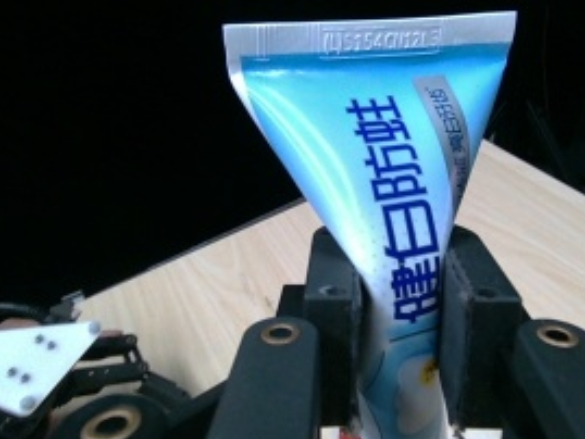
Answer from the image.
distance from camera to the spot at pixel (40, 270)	23.2 inches
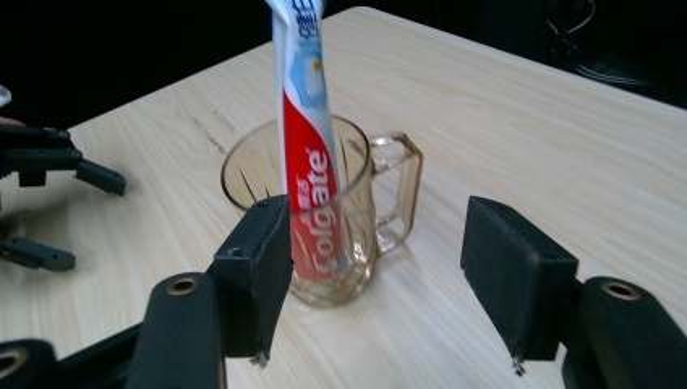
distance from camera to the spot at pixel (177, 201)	12.5 inches
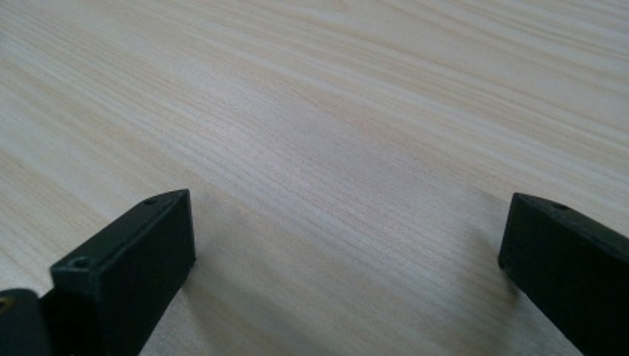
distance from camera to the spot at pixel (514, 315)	3.6 inches
